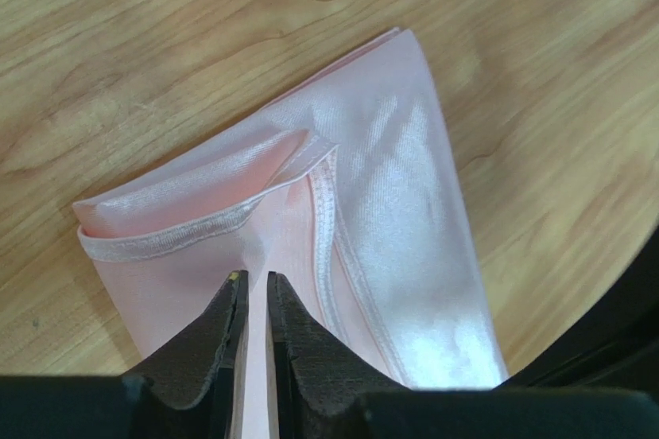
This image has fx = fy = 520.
Operator: Measure the sideways offset of the cloth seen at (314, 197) from the jaws. Give it in cm.
Robot: right 2 cm
